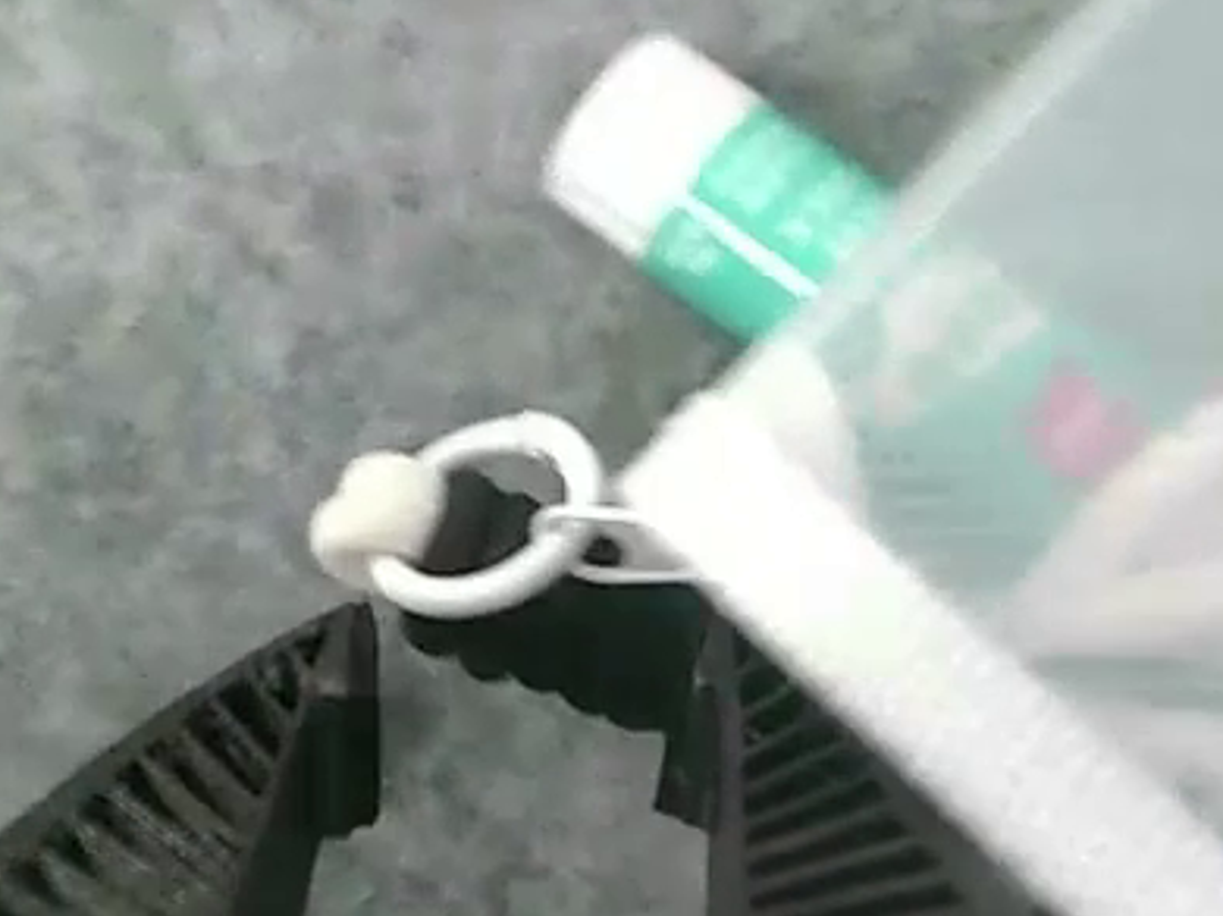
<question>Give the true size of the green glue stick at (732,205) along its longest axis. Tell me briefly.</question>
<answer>Maybe 3 cm.</answer>
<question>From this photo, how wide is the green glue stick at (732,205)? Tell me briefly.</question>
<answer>About 2 cm, judging by the image.</answer>
